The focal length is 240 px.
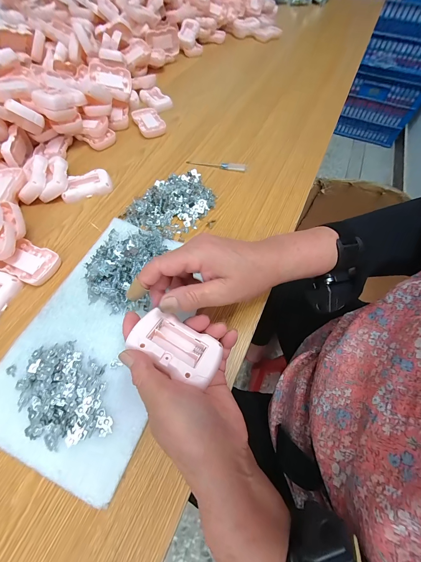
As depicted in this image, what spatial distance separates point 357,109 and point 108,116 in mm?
1828

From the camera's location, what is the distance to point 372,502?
7.14 inches

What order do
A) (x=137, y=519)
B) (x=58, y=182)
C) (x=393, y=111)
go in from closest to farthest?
(x=137, y=519)
(x=58, y=182)
(x=393, y=111)

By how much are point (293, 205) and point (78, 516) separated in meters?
0.498

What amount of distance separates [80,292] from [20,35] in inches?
22.84

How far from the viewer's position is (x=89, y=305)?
313mm

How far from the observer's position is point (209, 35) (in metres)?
0.747

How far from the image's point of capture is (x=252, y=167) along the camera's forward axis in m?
0.473

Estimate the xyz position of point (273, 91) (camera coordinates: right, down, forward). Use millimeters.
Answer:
(338, -1010, 1265)

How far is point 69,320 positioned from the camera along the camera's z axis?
11.99 inches

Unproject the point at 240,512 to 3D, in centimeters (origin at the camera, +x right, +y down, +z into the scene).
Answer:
(2.1, 16.1, 16.4)

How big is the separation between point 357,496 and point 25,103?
27.93 inches

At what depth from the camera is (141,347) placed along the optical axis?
210mm

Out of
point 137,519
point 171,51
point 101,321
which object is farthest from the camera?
point 171,51

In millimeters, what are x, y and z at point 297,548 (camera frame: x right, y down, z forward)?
(62, 191, 169)

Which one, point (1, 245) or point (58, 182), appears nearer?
point (1, 245)

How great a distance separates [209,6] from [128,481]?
3.878ft

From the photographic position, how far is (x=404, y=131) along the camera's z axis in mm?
1706

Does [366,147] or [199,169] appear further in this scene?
[366,147]

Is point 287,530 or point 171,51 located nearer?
point 287,530

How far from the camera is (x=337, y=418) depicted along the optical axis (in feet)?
0.828

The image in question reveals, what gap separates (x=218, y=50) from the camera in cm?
78.7

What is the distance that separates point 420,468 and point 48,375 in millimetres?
348
